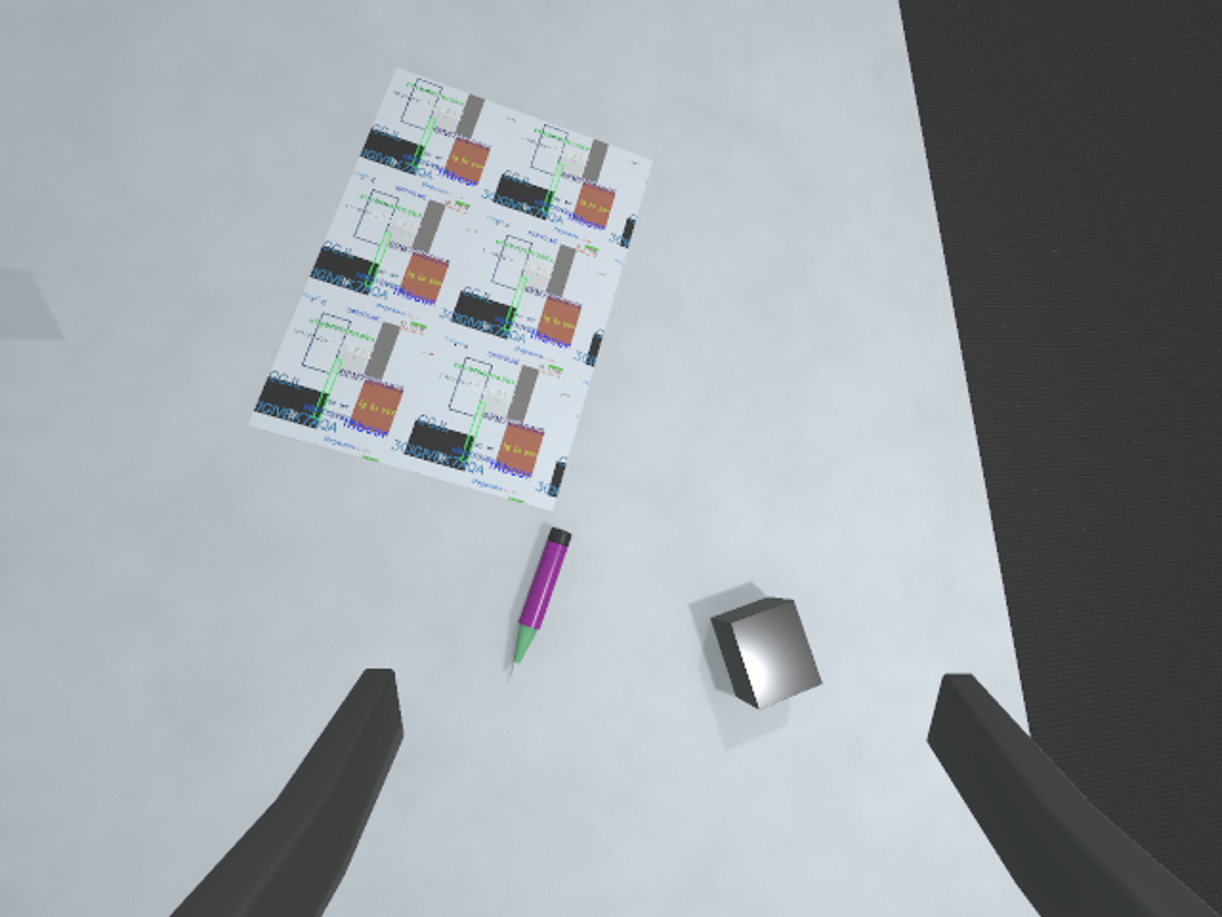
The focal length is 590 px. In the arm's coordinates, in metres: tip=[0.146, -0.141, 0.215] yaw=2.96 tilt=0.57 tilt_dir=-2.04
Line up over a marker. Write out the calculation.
Marker: at (541, 591)
Spot straight below the gripper: (548, 603)
Offset right in the image ≈ -0.006 m
Offset up in the image ≈ 0.009 m
Image right, in the arm's axes = (cos(yaw), sin(yaw)) = (cos(2.96), sin(2.96)) = (-0.984, 0.181)
Image up, in the arm's axes = (-sin(yaw), cos(yaw)) = (-0.181, -0.984)
Move = offset right · image right + offset up · image up = -0.006 · (-0.984, 0.181) + 0.009 · (-0.181, -0.984) = (0.004, -0.010) m
New position = tip + move = (0.146, -0.141) + (0.004, -0.010) = (0.150, -0.151) m
Length of the move = √(0.004² + (-0.010)²) = 0.011 m
Lined up already (within 0.02 m)? 0.011 < 0.02, so yes
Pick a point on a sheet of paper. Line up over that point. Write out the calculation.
Sheet of paper: at (459, 295)
Spot straight below the gripper: (548, 603)
Offset right in the image ≈ -0.070 m
Offset up in the image ≈ 0.220 m
Image right, in the arm's axes = (cos(yaw), sin(yaw)) = (cos(2.96), sin(2.96)) = (-0.984, 0.181)
Image up, in the arm's axes = (-sin(yaw), cos(yaw)) = (-0.181, -0.984)
Move = offset right · image right + offset up · image up = -0.070 · (-0.984, 0.181) + 0.220 · (-0.181, -0.984) = (0.029, -0.229) m
New position = tip + move = (0.146, -0.141) + (0.029, -0.229) = (0.175, -0.370) m
Length of the move = √(0.029² + (-0.229)²) = 0.231 m
Lined up already (within 0.02 m)? 0.231 ≥ 0.02, so no
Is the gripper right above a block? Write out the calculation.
Block: at (766, 652)
Spot straight below the gripper: (548, 603)
Offset right in the image ≈ 0.140 m
Offset up in the image ≈ -0.029 m
Image right, in the arm's axes = (cos(yaw), sin(yaw)) = (cos(2.96), sin(2.96)) = (-0.984, 0.181)
Image up, in the arm's axes = (-sin(yaw), cos(yaw)) = (-0.181, -0.984)
Move = offset right · image right + offset up · image up = 0.140 · (-0.984, 0.181) + (-0.029) · (-0.181, -0.984) = (-0.133, 0.054) m
New position = tip + move = (0.146, -0.141) + (-0.133, 0.054) = (0.013, -0.087) m
Length of the move = √((-0.133)² + 0.054²) = 0.144 m
Lined up (within 0.02 m)? 0.144 ≥ 0.02, so no
